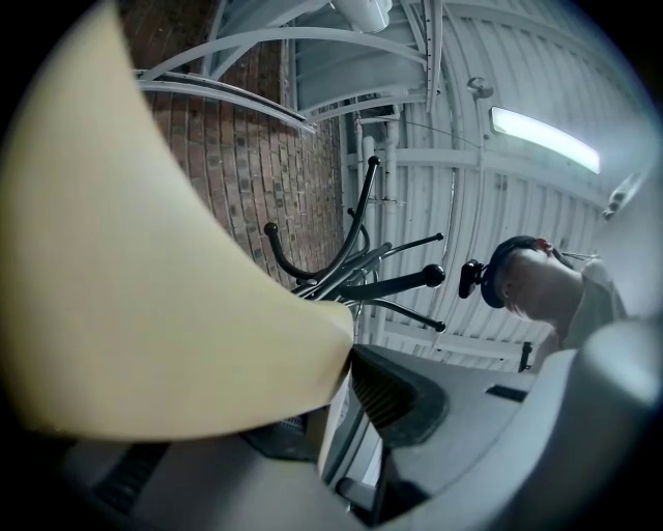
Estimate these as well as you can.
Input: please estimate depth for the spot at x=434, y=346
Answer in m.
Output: 1.586 m
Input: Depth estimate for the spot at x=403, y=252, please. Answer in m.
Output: 1.605 m
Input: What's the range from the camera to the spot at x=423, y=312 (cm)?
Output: 176.9 cm
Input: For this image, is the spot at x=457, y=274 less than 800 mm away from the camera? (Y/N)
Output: N
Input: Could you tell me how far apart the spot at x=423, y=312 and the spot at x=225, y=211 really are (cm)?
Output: 212.5 cm
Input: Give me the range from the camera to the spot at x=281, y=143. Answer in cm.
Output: 62.9 cm
